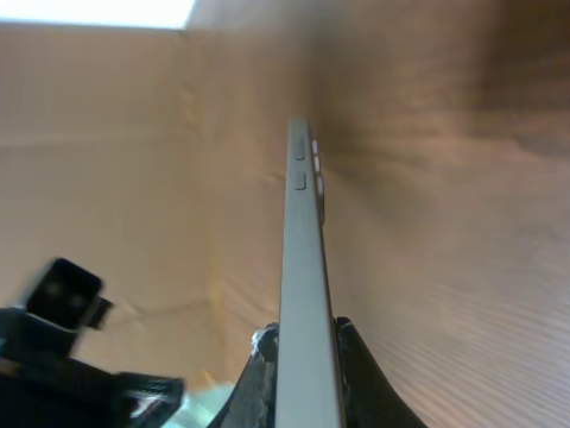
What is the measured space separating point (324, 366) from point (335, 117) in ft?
0.932

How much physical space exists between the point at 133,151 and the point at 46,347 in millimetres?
620

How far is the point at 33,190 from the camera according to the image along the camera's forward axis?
0.742 metres

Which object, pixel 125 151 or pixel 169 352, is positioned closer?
pixel 125 151

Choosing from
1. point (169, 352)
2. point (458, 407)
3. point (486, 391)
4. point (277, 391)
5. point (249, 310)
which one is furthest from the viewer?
point (169, 352)

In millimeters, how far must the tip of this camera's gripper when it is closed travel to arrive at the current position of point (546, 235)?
148

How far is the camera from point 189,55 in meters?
0.797

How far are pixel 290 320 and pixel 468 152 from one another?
17.5 cm

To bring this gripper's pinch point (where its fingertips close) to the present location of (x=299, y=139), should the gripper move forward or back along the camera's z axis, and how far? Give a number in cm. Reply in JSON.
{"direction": "forward", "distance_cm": 5.0}

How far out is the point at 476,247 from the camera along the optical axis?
21.6 cm

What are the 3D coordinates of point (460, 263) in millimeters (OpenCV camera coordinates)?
(106, 30, 228)

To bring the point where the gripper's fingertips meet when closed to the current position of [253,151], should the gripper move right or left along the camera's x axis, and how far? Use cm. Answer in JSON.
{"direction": "left", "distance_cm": 4.5}

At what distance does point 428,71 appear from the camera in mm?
228

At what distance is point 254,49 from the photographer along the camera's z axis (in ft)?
1.550

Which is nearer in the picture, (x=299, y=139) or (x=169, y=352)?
(x=299, y=139)

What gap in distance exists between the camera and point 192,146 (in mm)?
858

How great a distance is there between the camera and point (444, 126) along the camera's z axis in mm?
223

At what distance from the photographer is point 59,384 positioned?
240 millimetres

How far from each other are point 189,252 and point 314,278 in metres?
0.809

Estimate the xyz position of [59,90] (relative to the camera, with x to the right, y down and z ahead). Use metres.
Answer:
(-0.433, -0.237, 0.751)

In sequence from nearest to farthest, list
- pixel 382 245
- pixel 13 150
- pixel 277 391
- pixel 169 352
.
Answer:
pixel 277 391, pixel 382 245, pixel 13 150, pixel 169 352

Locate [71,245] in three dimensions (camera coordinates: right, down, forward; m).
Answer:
(-0.421, 0.062, 0.773)

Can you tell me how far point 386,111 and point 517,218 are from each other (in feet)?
0.387

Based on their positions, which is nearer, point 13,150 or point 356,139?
point 356,139

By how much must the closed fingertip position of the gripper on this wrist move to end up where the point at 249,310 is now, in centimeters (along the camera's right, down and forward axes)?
(-6.2, 13.2, 57.0)

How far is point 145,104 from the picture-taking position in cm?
81.5

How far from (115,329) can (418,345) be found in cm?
71.8
